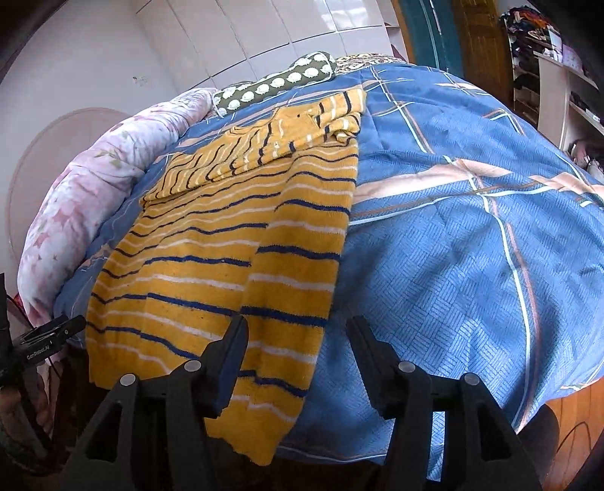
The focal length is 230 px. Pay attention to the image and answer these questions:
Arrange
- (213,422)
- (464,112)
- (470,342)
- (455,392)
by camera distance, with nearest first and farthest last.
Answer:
(455,392) → (470,342) → (213,422) → (464,112)

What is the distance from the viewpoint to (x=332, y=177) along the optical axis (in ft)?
0.644

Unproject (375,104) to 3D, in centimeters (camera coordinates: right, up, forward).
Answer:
(12.4, 24.9, 29.5)

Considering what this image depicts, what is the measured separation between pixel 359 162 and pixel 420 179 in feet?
0.221

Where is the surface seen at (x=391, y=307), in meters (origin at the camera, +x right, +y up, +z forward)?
(0.053, -0.027, 0.121)

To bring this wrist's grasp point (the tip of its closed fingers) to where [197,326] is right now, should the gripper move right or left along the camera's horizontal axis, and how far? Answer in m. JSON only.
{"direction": "left", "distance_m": 0.077}

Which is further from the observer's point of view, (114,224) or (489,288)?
(114,224)

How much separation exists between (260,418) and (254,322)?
62 millimetres

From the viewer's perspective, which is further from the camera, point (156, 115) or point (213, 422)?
point (156, 115)

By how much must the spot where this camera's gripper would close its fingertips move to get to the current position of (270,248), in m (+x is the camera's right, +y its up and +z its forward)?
(-0.020, 0.044, 0.028)

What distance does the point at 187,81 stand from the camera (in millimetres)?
1651

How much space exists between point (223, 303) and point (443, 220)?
0.559 feet

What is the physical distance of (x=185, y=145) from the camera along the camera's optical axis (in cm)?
58.6

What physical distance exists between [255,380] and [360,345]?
7.3 centimetres

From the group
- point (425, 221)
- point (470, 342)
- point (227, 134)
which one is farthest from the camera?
point (227, 134)

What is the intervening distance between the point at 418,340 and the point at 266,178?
0.726 feet

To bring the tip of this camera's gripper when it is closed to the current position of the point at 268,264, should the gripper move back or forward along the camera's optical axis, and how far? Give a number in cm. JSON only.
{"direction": "forward", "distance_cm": 2.2}

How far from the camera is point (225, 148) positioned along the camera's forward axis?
0.360 m

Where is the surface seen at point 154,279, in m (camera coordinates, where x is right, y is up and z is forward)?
(-0.143, -0.019, 0.199)

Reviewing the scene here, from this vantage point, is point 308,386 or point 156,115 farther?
point 156,115

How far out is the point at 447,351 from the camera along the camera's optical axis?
0.311 ft

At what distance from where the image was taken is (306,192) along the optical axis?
183mm

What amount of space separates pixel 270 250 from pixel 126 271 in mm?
238

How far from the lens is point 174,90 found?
170.1 cm

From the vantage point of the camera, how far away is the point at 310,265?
147mm

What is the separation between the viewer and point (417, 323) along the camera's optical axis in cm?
11.0

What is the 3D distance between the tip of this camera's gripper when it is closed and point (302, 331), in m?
0.005
